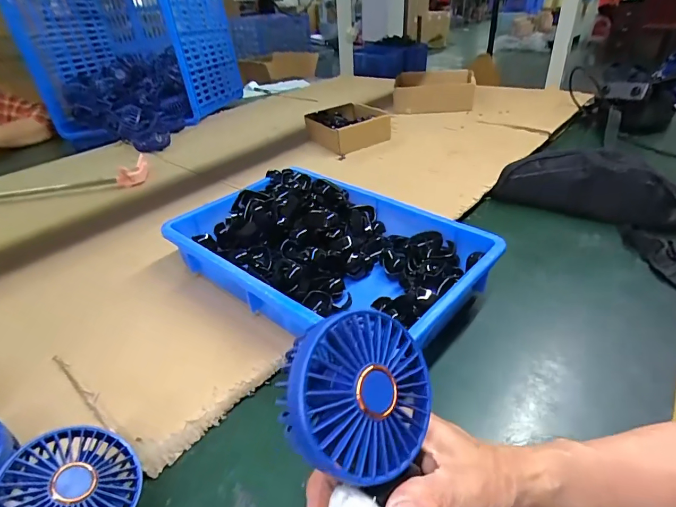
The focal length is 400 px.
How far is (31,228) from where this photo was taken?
2.407 ft

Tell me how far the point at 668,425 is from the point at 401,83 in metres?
0.982

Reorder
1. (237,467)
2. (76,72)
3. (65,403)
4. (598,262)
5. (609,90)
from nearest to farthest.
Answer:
(237,467) < (65,403) < (598,262) < (609,90) < (76,72)

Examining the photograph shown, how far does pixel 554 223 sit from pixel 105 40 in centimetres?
155.2

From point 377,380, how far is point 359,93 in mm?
1358

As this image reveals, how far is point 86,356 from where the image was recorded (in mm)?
428

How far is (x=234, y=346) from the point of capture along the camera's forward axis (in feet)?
1.380

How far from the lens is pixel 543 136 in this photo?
2.827ft

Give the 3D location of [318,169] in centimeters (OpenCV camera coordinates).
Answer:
(-4.1, -17.7, 84.5)

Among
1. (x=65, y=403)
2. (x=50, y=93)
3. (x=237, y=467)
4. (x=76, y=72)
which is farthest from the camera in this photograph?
(x=76, y=72)

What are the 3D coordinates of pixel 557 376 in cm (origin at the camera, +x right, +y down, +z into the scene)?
(22.0, 12.4, 40.3)

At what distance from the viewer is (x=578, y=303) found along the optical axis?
0.521m

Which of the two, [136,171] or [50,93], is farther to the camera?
[50,93]

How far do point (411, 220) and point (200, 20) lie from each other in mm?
1097

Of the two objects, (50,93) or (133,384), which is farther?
(50,93)

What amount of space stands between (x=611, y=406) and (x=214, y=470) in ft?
1.213

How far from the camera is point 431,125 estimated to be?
3.244ft

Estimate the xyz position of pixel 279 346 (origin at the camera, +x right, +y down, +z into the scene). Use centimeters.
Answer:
(-6.2, 9.8, 42.2)

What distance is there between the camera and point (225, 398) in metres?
0.379

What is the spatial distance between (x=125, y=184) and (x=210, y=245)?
0.370 meters

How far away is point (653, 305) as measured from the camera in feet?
1.614

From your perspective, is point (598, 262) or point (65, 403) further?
point (598, 262)

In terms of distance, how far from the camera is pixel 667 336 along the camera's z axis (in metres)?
0.449
